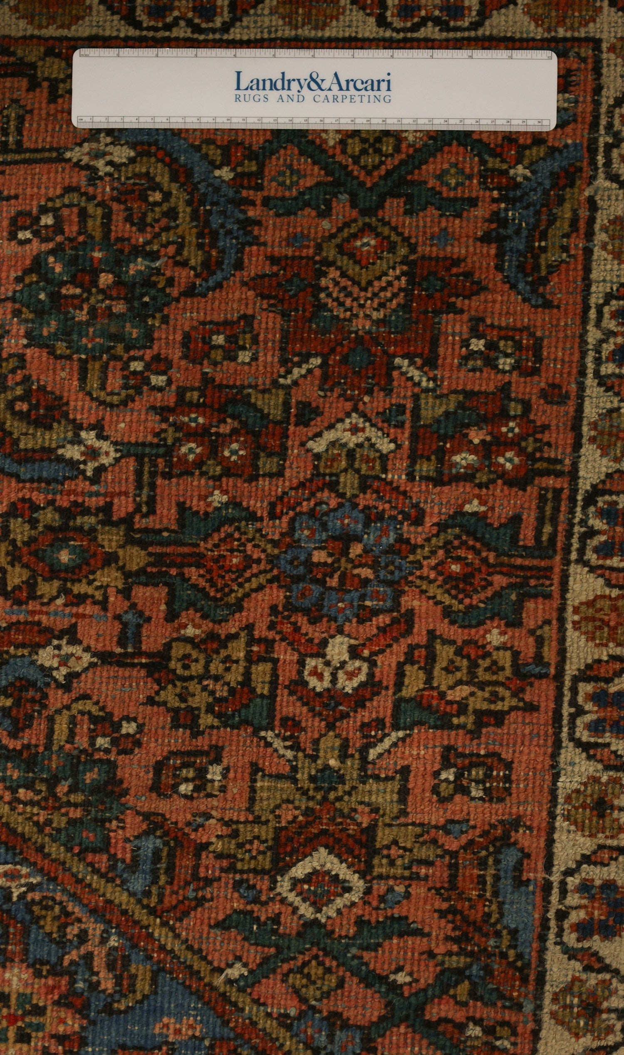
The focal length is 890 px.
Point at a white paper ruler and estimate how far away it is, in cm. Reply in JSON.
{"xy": [312, 90], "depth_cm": 57.4}
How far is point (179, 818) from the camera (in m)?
0.57
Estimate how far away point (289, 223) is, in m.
0.58
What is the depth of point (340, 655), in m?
0.58
